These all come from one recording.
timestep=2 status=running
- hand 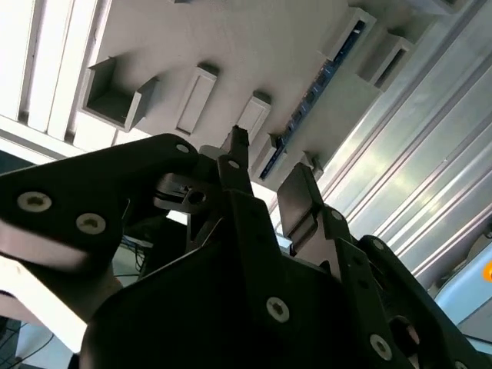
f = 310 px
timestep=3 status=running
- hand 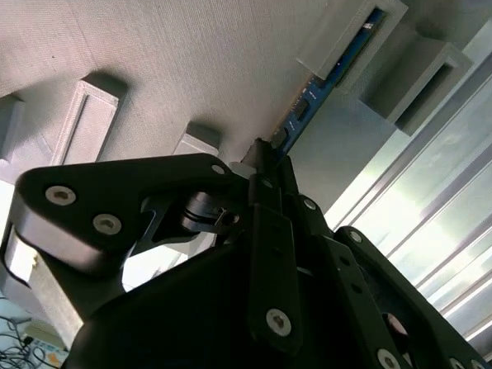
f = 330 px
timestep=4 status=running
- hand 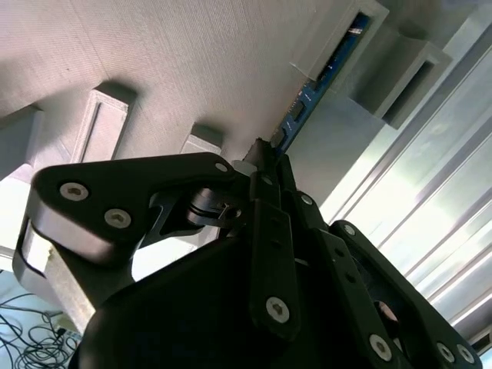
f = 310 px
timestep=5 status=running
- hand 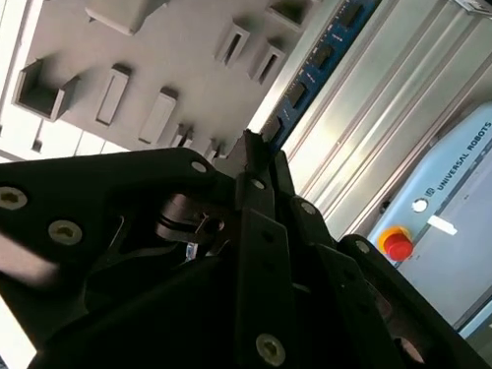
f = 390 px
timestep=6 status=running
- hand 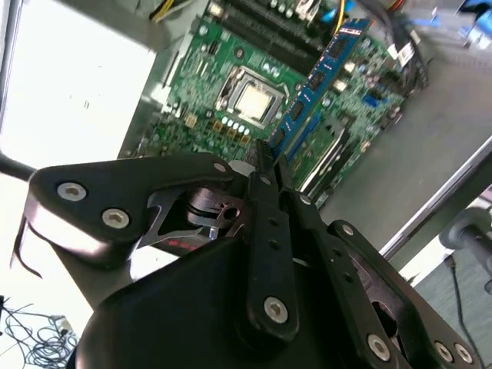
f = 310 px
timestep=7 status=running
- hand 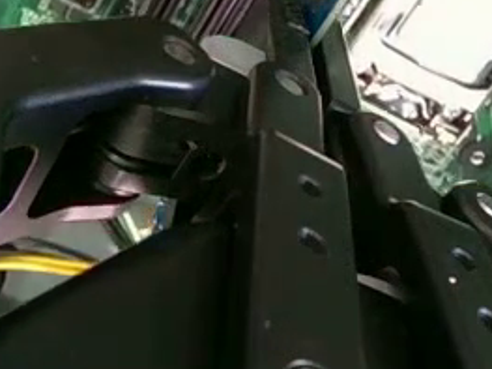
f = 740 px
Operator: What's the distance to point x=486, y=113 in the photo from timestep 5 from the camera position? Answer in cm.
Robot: ~37.4 cm
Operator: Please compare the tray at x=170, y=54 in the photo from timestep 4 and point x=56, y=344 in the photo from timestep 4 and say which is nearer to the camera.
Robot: the tray at x=170, y=54 in the photo from timestep 4
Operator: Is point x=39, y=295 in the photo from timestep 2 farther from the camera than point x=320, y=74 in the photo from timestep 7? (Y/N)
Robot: N
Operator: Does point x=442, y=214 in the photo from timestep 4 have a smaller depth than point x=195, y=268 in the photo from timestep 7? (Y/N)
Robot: N
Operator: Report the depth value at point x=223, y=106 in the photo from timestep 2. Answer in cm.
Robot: ~25.0 cm
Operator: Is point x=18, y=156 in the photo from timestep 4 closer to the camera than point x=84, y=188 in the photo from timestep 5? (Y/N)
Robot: N
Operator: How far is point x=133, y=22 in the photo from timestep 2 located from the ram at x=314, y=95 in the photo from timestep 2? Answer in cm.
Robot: ~14.2 cm
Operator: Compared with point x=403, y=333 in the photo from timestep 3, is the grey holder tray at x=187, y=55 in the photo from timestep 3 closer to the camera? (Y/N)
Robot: N
